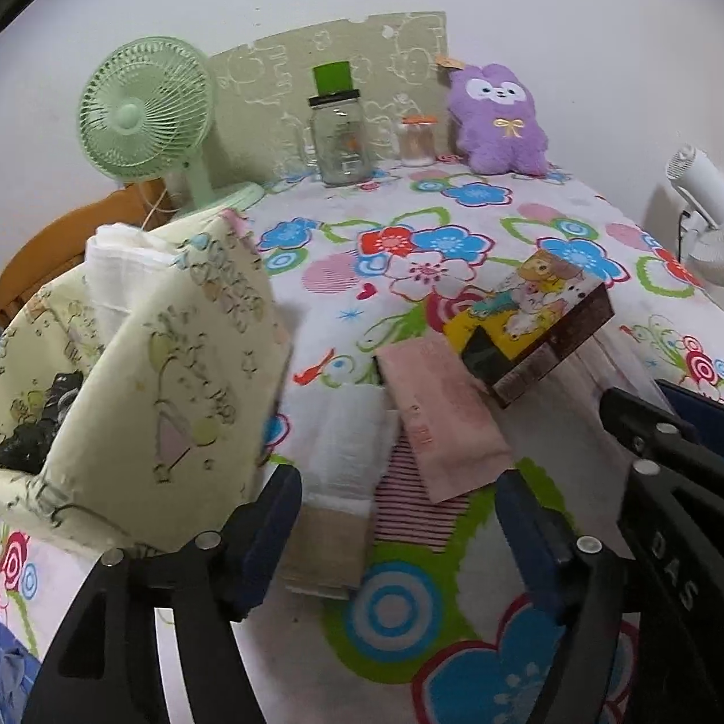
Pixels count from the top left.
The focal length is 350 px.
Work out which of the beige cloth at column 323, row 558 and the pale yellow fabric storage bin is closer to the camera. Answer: the pale yellow fabric storage bin
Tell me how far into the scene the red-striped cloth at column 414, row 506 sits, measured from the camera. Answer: 0.139 metres
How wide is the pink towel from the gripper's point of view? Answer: 0.042 metres
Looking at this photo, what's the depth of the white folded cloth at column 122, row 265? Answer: 0.127 metres
